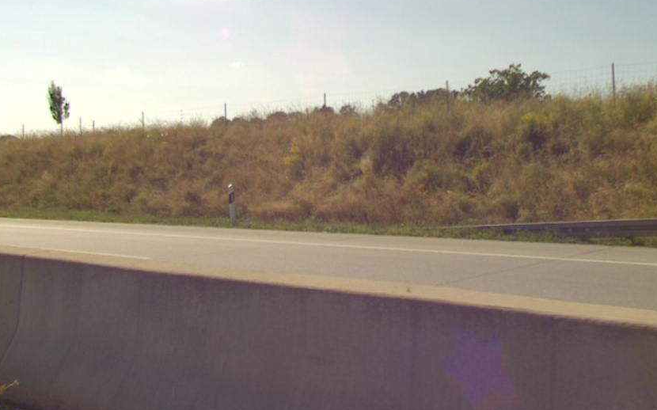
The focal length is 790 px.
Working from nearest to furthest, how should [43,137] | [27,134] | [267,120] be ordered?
[267,120], [43,137], [27,134]

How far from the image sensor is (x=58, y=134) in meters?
41.3

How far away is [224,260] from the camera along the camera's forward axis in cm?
1226

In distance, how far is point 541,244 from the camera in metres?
14.7

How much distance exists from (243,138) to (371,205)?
372 inches

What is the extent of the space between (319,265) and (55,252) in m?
5.37

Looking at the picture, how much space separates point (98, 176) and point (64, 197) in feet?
5.37

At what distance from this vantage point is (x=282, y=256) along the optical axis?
42.1 ft

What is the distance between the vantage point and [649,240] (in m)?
14.2

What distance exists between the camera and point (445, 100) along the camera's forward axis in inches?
1008

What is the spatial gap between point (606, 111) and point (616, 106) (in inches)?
29.6

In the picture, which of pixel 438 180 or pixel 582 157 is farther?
pixel 438 180

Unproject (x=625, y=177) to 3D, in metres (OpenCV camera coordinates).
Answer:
(7.21, -0.65, 19.48)

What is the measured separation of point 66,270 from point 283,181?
50.4 feet

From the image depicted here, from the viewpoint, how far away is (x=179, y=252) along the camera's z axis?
1395 cm

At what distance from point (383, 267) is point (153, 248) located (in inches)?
210

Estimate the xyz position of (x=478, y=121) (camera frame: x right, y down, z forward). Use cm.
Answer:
(450, -246, 2394)

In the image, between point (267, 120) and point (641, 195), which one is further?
point (267, 120)

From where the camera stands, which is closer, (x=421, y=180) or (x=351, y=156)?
(x=421, y=180)

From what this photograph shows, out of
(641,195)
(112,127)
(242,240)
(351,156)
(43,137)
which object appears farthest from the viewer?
(43,137)

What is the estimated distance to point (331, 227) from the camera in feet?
62.8

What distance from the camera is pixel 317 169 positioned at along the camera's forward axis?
2566cm

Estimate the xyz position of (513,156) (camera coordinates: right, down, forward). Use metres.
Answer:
(5.08, -1.31, 21.98)
